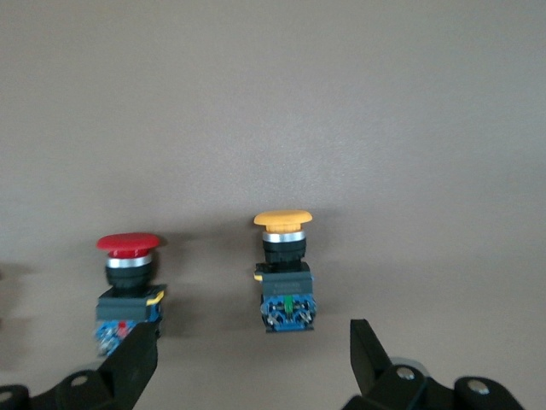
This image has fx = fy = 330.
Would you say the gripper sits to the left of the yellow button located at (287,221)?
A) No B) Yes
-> B) Yes
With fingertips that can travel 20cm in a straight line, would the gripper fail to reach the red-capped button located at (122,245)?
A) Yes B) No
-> B) No
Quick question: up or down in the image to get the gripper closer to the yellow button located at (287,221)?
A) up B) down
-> A) up
